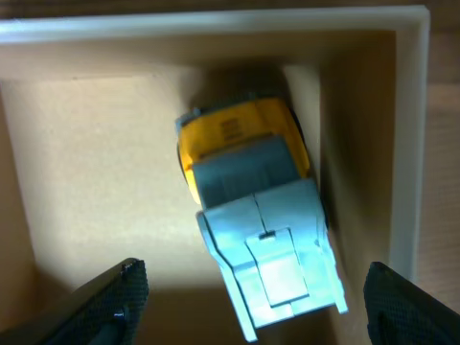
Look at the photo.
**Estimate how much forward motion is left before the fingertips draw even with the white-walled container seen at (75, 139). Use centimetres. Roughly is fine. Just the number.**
10

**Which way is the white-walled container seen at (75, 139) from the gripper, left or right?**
left

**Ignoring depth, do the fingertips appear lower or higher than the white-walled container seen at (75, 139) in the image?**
lower

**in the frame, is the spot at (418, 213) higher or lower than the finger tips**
higher

